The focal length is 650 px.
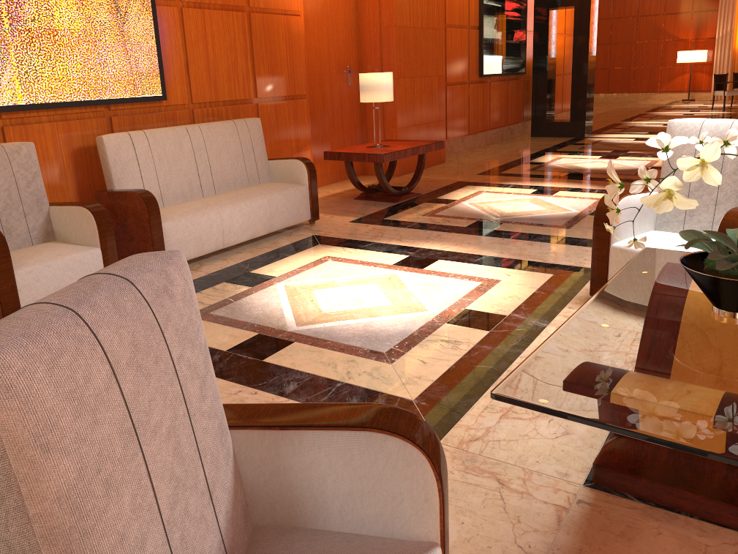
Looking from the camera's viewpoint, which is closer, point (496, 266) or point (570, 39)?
point (496, 266)

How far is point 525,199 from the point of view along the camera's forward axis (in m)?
6.39

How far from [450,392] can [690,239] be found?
1083mm

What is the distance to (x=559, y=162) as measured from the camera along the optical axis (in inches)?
340

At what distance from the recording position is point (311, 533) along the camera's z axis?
1355mm

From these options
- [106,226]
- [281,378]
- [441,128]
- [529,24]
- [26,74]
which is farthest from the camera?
[529,24]

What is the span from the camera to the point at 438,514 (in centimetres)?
132

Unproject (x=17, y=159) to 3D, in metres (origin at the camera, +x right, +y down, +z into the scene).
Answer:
(-2.05, -0.68, 3.75)

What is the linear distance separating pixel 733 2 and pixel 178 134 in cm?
2005

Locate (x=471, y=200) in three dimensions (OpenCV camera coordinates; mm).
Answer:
(1026, -770, 6468)

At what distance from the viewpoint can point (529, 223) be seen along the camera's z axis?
541 cm

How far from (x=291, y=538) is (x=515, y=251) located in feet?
11.7

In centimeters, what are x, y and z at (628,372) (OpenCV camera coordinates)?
(68, 25, 170)

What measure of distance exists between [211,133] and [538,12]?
26.9 ft

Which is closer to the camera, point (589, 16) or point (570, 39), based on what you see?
point (589, 16)

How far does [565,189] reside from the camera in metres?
6.82

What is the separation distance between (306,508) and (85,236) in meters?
2.97

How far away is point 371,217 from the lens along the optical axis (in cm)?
588

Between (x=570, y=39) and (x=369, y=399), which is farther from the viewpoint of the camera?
(x=570, y=39)

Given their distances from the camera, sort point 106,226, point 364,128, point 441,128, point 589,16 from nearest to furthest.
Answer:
point 106,226, point 364,128, point 441,128, point 589,16

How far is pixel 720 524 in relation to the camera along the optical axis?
187 cm

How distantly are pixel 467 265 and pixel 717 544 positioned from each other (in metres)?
2.70

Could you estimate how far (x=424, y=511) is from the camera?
1.31 metres
